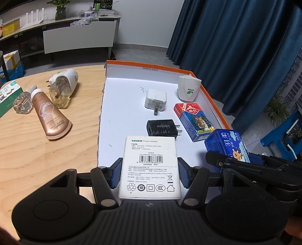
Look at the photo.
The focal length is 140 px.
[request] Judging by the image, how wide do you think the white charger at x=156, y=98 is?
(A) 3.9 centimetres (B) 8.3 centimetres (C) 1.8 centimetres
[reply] A
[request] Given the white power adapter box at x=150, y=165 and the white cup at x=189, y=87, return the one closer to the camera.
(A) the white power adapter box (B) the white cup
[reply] A
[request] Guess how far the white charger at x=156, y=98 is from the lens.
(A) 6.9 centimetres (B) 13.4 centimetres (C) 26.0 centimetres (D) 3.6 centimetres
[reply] C
